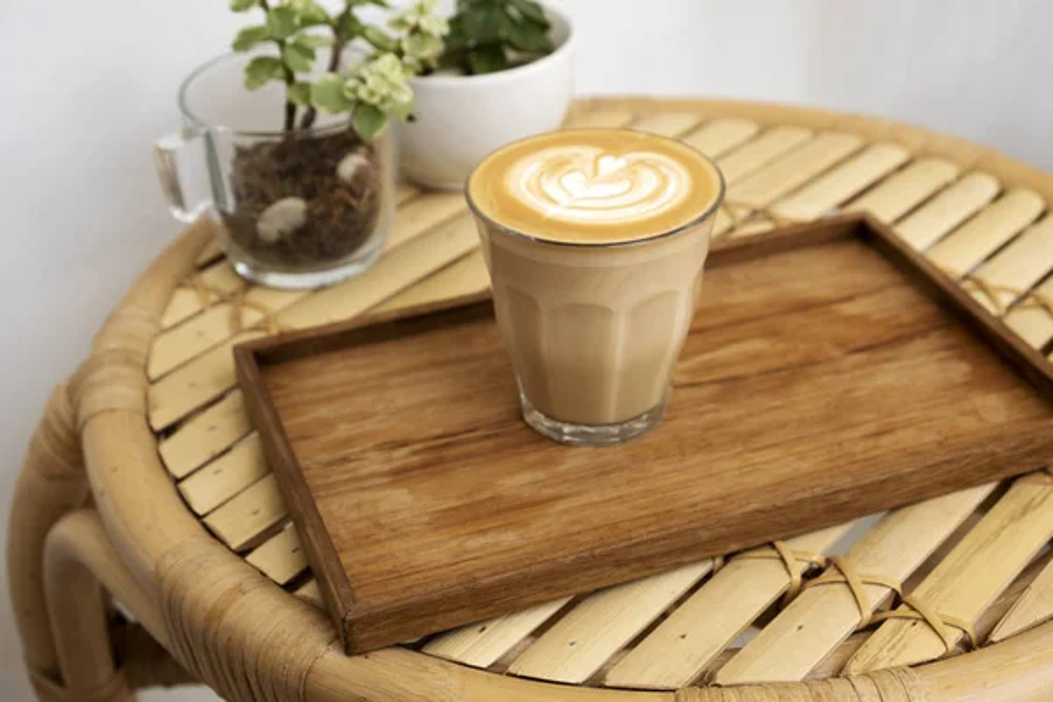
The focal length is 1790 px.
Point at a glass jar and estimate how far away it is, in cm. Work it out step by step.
Pixel: (276, 181)
Opposite edges: (179, 109), (378, 253)
Span in pixels = √((378 - 179)² + (253 - 109)²) = 246 px
True span ≈ 9.8 cm
Distance from the camera = focal length · true span / span in pixels = 1790 · 9.8 / 246 = 71.3 cm
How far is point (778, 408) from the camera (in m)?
0.636
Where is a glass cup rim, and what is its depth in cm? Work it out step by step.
Pixel: (597, 246)
Opposite edges: (467, 200), (723, 190)
Span in pixels = √((723 - 467)² + (200 - 190)²) = 256 px
True span ≈ 8.4 cm
Distance from the camera = focal length · true span / span in pixels = 1790 · 8.4 / 256 = 58.7 cm
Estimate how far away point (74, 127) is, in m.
0.814
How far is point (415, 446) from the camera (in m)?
0.627
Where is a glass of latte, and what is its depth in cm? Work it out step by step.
Pixel: (595, 271)
Opposite edges: (592, 443), (599, 130)
Span in pixels = √((599 - 592)² + (443 - 130)²) = 313 px
True span ≈ 10.4 cm
Distance from the camera = focal length · true span / span in pixels = 1790 · 10.4 / 313 = 59.5 cm
